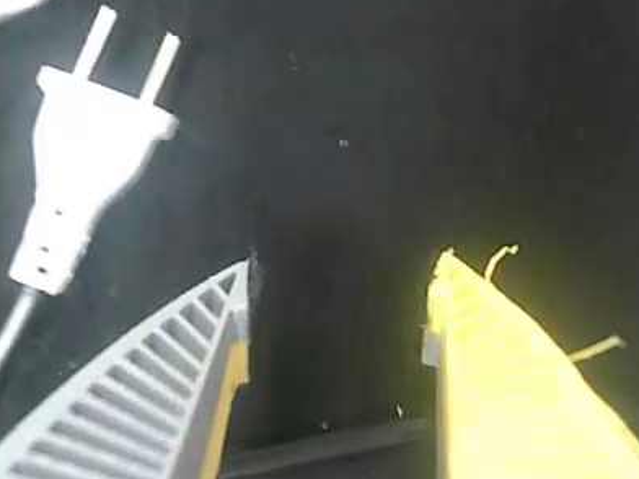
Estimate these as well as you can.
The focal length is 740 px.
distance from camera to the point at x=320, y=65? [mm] Around 156 mm
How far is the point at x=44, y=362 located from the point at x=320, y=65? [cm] Around 8.1 cm
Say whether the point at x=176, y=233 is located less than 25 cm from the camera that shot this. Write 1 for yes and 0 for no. 1
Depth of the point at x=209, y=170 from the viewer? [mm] Around 151 mm
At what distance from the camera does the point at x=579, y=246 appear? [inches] Around 6.5 in
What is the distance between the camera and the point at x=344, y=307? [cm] Around 15.5 cm
